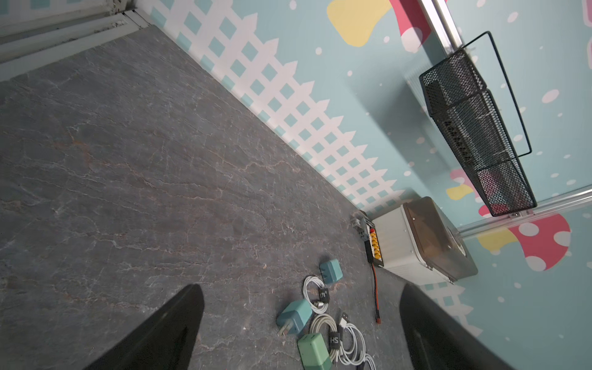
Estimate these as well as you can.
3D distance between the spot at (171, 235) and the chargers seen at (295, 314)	21.1 centimeters.
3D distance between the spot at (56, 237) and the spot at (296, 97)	49.5 centimeters.
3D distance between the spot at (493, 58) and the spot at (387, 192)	43.1 centimeters.
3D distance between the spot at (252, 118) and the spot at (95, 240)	38.5 centimeters.
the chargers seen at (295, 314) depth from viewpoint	31.8 centimeters.
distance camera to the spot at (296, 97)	55.4 centimeters.
